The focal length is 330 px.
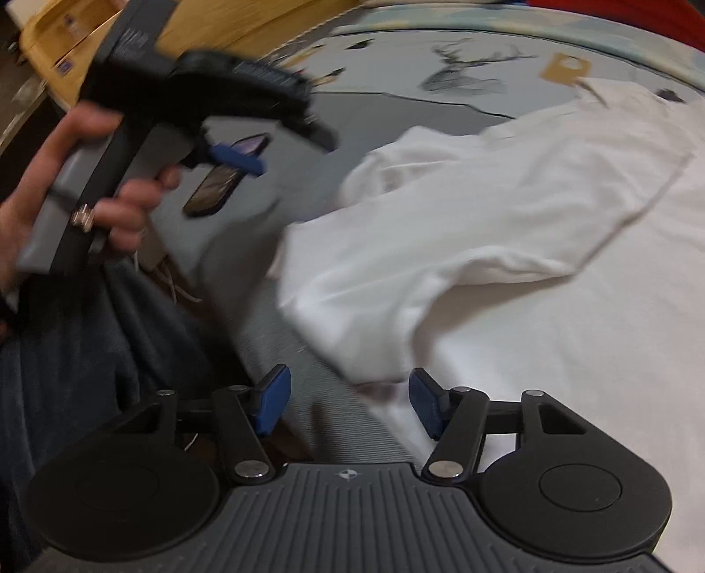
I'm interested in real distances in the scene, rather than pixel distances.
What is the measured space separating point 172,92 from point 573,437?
21.9cm

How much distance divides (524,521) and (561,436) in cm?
2.9

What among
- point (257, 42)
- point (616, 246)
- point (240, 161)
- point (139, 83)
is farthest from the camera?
point (257, 42)

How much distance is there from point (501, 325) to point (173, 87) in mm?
226

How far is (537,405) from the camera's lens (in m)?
0.08

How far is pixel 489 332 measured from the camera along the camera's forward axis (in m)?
0.18

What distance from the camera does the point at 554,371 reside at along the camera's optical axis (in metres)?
0.15

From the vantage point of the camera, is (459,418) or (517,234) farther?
(517,234)

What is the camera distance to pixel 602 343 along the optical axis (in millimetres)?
149

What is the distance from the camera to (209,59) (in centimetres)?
12.7

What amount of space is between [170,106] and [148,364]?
0.21 metres

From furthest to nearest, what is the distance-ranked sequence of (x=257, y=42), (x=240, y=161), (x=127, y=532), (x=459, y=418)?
(x=257, y=42), (x=240, y=161), (x=459, y=418), (x=127, y=532)

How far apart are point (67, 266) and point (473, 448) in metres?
0.21

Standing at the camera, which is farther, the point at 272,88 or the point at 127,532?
the point at 272,88

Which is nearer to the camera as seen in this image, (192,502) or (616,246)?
(192,502)

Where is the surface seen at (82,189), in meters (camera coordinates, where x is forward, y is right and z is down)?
(0.133, -0.152, -0.063)

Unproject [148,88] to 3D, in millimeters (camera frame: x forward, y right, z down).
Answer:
(124, -107, -112)

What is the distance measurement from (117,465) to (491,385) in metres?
0.17

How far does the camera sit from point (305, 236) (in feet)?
0.76

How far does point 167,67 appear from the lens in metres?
0.12

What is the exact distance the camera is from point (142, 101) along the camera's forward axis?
131 millimetres

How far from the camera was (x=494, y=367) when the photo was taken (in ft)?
0.55

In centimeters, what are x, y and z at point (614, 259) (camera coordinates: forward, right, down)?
(16.7, 17.3, -2.7)
